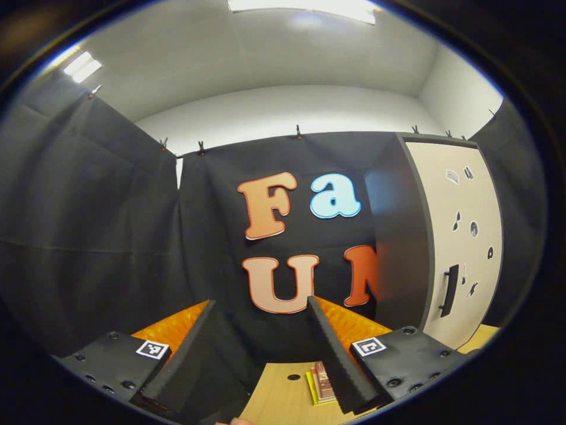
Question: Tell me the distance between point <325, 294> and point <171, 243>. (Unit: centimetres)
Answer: 68.7 cm.

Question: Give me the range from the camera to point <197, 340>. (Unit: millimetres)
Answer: 81 mm.

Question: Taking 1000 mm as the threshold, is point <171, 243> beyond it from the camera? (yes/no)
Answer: No.

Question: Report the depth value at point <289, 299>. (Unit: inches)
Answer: 27.9 in.

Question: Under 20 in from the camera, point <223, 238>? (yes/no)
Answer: No.

